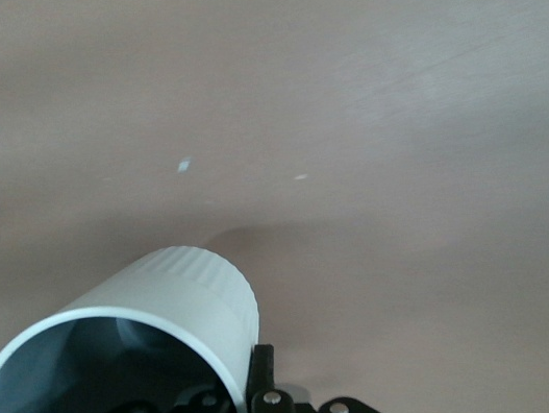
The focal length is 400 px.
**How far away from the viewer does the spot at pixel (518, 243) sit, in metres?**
0.241 metres

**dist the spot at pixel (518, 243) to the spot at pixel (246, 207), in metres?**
0.166 metres

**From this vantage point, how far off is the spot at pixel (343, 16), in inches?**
9.1 inches

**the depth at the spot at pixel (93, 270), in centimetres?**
25.5 centimetres

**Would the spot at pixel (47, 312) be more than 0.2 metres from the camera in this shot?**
yep

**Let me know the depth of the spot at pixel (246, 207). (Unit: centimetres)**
24.6 centimetres

